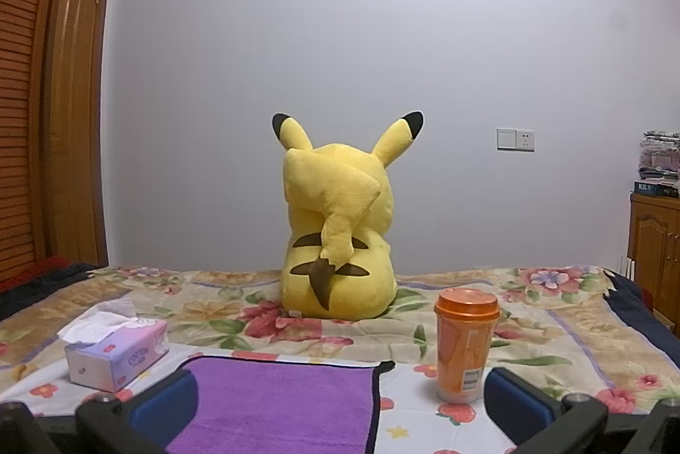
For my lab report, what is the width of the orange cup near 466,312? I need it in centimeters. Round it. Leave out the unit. 7
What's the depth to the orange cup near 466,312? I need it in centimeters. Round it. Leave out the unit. 50
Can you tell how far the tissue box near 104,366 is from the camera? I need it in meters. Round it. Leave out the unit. 0.51
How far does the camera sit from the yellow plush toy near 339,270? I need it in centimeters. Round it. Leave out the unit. 85
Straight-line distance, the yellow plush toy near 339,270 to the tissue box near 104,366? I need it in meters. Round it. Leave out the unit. 0.48
